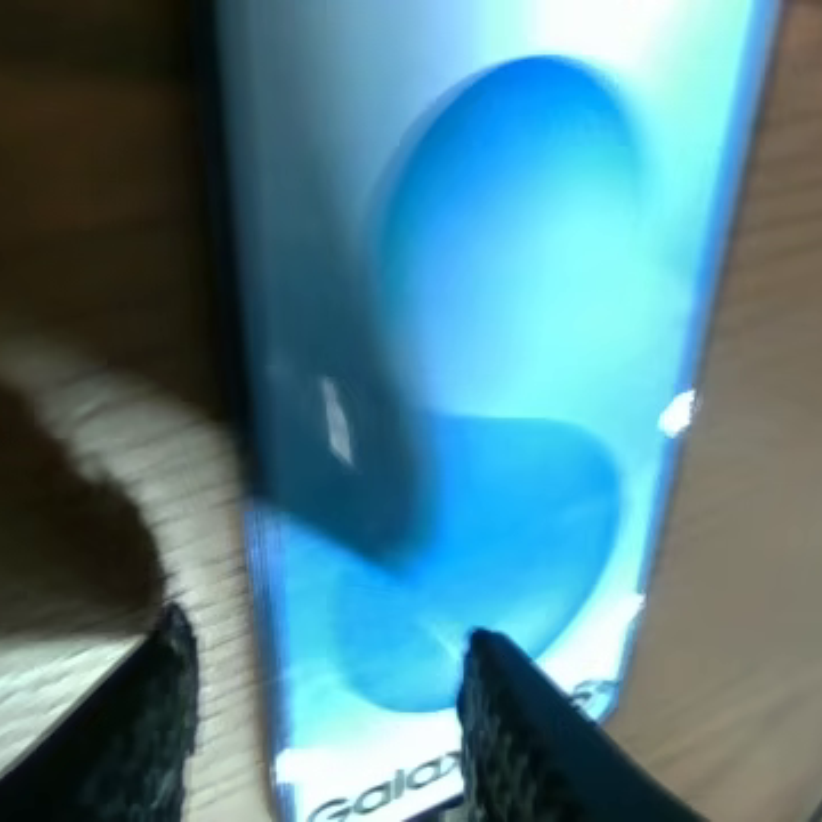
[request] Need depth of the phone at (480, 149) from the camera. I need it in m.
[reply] 0.083m.
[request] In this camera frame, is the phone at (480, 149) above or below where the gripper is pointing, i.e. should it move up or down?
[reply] Up.
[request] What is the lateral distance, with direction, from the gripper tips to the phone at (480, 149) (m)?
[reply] Right 0.018m.
